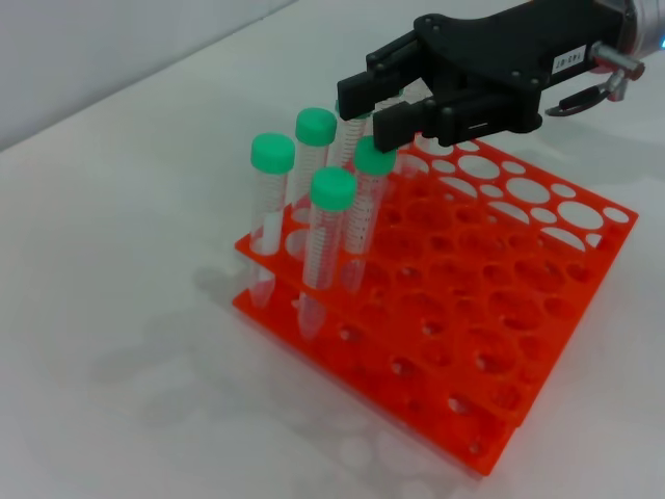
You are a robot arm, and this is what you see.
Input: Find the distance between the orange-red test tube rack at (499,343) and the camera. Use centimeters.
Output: ~32.0 cm
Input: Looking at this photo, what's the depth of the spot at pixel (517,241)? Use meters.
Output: ~0.383 m
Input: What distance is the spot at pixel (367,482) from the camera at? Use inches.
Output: ~11.8 in
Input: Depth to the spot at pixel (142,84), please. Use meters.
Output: ~0.519 m
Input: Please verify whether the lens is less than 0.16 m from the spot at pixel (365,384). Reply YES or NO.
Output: NO
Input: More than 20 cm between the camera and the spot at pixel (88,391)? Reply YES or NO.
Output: YES
